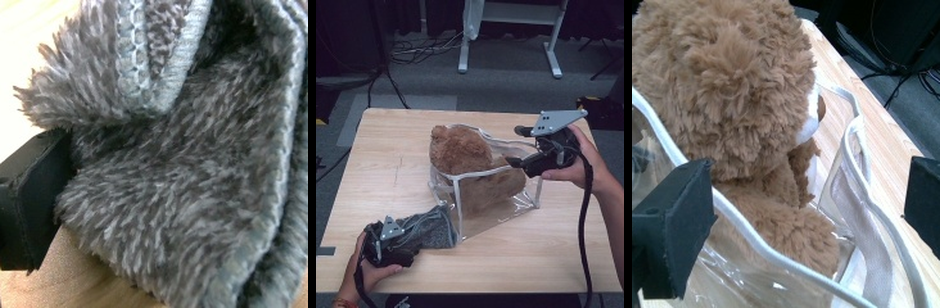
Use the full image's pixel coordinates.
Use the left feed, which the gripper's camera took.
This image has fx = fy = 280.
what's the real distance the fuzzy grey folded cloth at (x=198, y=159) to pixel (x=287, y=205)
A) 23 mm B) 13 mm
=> A)
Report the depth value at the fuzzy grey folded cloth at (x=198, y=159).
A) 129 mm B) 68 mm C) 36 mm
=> B)
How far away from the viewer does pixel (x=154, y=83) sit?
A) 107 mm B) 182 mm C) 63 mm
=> C)
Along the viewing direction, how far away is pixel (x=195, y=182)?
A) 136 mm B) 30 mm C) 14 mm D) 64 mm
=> D)
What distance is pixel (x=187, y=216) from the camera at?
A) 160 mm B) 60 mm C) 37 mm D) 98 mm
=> B)
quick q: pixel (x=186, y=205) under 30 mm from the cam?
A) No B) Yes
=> A)
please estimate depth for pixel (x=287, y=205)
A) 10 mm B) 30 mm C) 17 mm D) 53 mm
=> D)
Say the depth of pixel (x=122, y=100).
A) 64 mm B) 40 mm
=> A)
